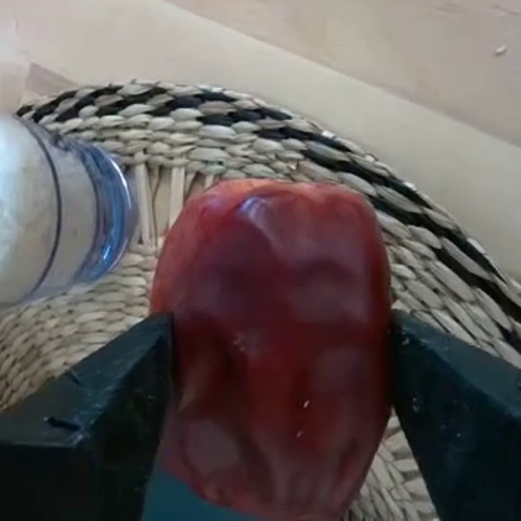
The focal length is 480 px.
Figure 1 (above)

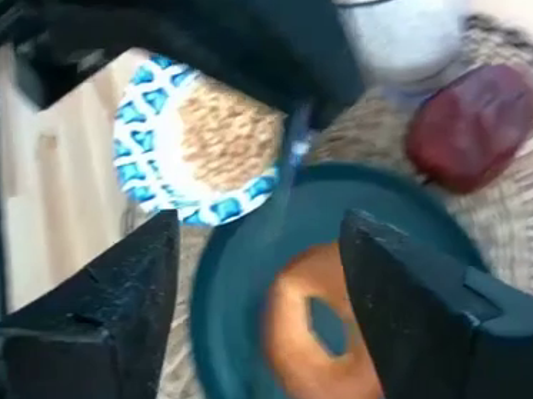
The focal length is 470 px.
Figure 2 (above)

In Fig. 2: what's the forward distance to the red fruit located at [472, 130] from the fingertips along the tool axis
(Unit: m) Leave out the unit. 0.143
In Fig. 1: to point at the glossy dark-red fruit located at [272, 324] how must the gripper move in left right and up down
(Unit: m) 0.005 to the left, 0.011 up
